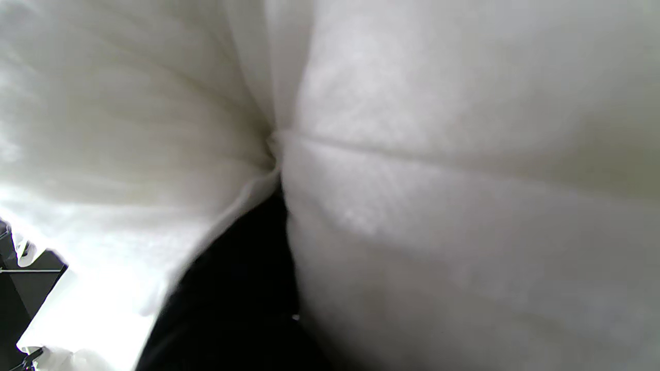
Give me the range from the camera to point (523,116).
About 6.9 cm.

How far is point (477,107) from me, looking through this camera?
About 7.1 cm.

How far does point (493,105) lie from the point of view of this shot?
About 7.0 cm.

